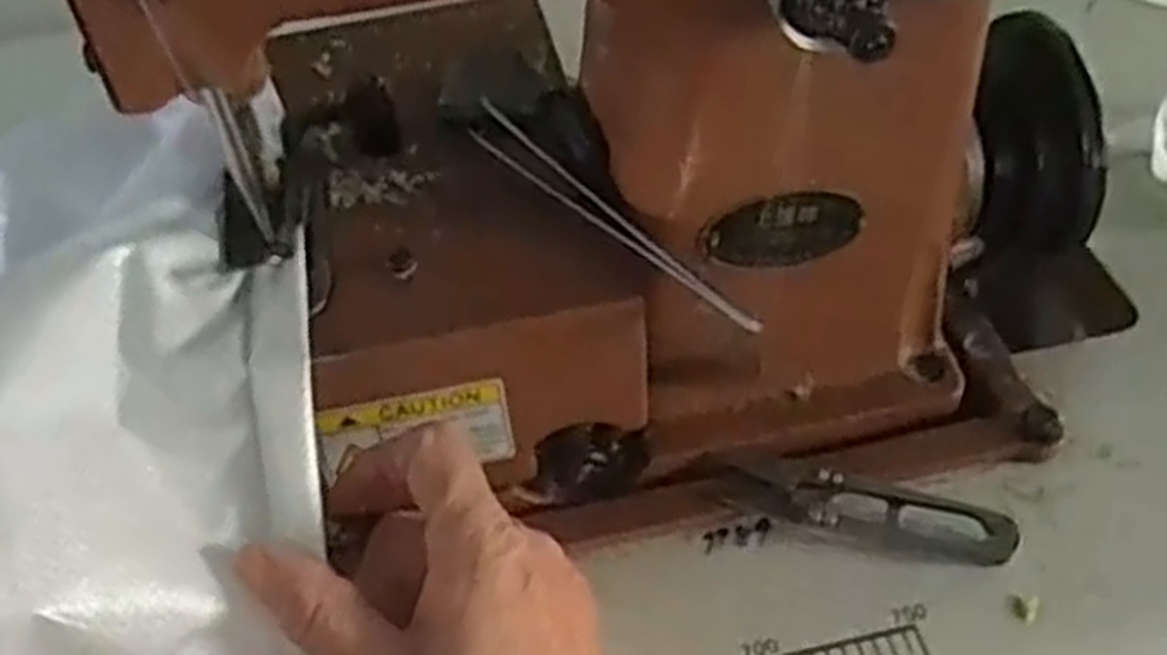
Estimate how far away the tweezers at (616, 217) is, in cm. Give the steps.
Edges: (479, 103), (759, 333)
Actual size across the view ≈ 11.5 cm
Size in the image = √((759 - 479)² + (333 - 103)²) = 362 px
Focal length ≈ 1170 px
Distance = focal length · actual size / size in the image = 1170 · 11.5 / 362 = 37.2 cm
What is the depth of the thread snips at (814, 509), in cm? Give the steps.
Edges: (715, 472), (1016, 552)
Actual size across the view ≈ 10.7 cm
Size in the image = √((1016 - 715)² + (552 - 472)²) = 311 px
Distance = focal length · actual size / size in the image = 1170 · 10.7 / 311 = 40.3 cm
